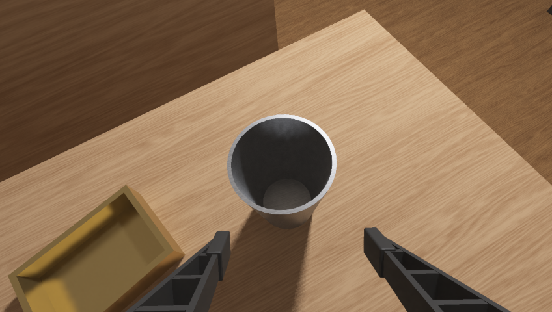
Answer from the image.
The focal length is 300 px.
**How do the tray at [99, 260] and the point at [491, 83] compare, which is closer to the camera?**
The tray at [99, 260].

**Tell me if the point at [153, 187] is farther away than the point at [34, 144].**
No.

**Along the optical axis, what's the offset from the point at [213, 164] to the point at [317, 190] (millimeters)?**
-69 millimetres.

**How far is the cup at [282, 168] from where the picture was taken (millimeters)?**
298 millimetres.

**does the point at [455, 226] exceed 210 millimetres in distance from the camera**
Yes.

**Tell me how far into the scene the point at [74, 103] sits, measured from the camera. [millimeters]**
677 millimetres.

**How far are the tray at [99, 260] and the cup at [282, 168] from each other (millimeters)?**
203 millimetres.

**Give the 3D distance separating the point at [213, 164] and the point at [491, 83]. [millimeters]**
1585 millimetres.

